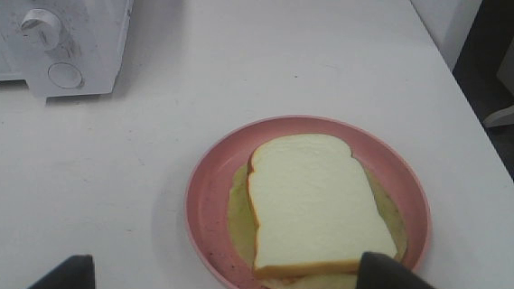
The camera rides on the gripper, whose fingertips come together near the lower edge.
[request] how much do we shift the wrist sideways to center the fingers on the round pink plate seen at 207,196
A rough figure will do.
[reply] Left: 0.01 meters
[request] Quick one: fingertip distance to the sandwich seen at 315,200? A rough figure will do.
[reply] Approx. 0.26 meters
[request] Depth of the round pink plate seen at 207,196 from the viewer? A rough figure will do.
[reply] Approx. 0.43 meters
